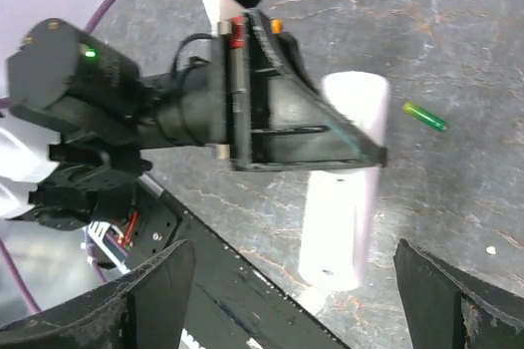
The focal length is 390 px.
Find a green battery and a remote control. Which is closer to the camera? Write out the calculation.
Green battery: pixel (423, 117), depth ≈ 35.2 cm
Remote control: pixel (336, 230), depth ≈ 24.5 cm
Comparison: 24.5 < 35.2
Closer to the camera: remote control
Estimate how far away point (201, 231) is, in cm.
46.6
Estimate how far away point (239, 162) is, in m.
0.24
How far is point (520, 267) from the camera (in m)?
0.32
